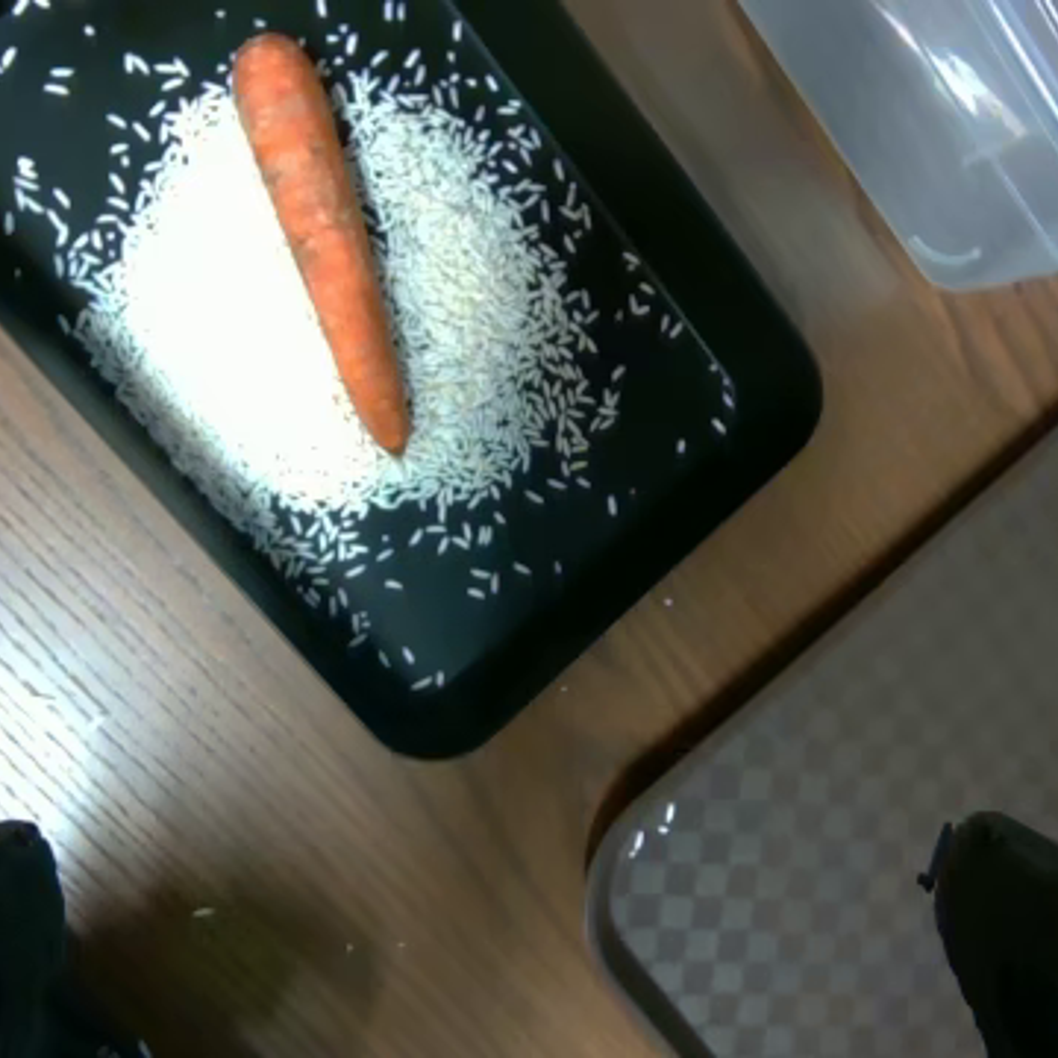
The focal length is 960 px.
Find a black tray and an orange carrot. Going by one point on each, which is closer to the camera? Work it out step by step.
Black tray: pixel (730, 371), depth ≈ 34.2 cm
Orange carrot: pixel (286, 113), depth ≈ 27.9 cm
Depths: 27.9 < 34.2
Closer: orange carrot
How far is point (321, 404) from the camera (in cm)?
31.0
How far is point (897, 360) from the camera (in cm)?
36.5
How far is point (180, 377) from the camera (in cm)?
29.9
